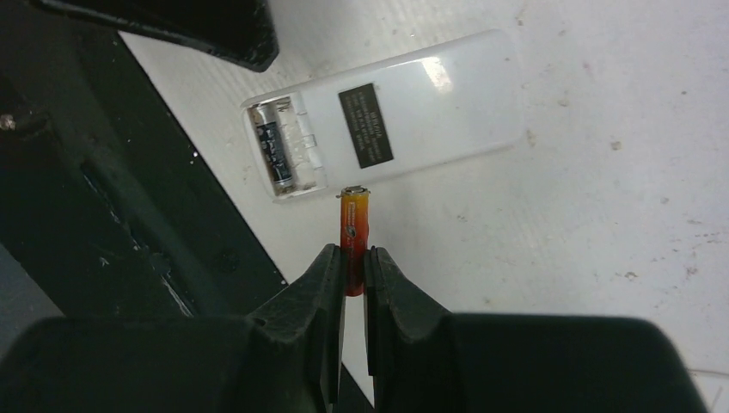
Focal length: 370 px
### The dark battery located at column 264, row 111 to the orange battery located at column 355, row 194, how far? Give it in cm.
Approx. 7.6 centimetres.

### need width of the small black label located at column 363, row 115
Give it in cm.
Approx. 1.7 centimetres.

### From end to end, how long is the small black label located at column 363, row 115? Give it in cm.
Approx. 3.7 centimetres.

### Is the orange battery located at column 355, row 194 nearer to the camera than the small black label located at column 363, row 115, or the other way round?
The orange battery.

